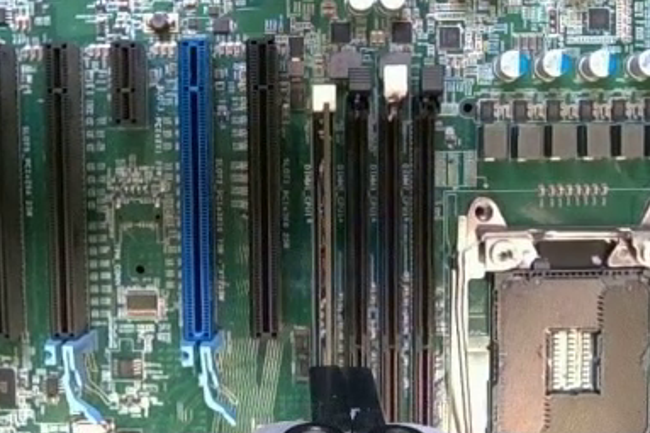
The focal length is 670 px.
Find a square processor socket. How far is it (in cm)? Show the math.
Pixel: (574, 330)
Endpoints: (497, 357), (648, 361)
Size in pixels = √((648 − 497)² + (361 − 357)²) = 151 px
True size ≈ 4.8 cm
Depth = focal length × true size / size in pixels = 670 × 4.8 / 151 = 21.3 cm
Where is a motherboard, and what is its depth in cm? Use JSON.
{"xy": [179, 157], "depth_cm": 20.8}
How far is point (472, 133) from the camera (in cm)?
20.8
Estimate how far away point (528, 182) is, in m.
0.21
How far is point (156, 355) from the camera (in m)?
0.21
